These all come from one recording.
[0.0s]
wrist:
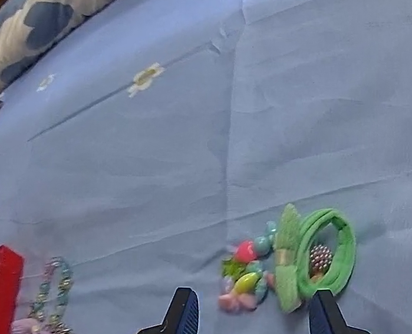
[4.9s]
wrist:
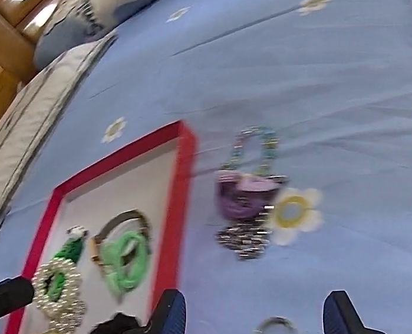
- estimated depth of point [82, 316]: 29.7 cm
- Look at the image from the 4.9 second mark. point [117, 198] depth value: 38.6 cm
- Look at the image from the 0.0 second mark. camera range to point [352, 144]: 19.5 cm
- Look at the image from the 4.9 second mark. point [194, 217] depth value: 29.6 cm
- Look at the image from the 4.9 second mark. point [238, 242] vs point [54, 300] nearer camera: point [238, 242]
